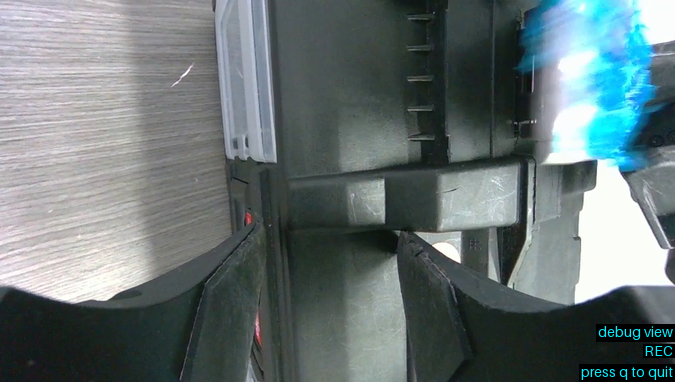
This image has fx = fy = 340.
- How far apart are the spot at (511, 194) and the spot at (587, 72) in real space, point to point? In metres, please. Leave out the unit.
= 0.056
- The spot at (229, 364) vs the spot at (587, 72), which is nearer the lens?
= spot at (229, 364)
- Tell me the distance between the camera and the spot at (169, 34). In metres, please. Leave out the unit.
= 0.252
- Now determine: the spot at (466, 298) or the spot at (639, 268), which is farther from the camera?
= spot at (639, 268)
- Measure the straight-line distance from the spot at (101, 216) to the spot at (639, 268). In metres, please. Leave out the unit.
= 0.890
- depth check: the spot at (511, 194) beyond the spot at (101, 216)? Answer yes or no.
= No.
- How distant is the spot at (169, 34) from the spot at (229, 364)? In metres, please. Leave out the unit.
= 0.246
